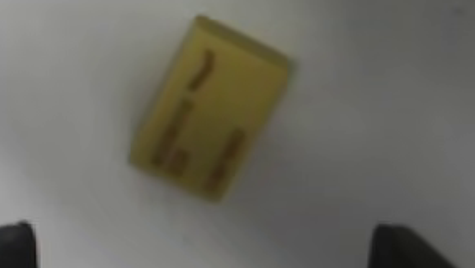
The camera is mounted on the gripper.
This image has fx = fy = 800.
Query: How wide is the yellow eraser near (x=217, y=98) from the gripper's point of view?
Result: Best guess: 0.02 metres.
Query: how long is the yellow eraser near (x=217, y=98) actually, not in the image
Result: Somewhere around 0.03 metres.
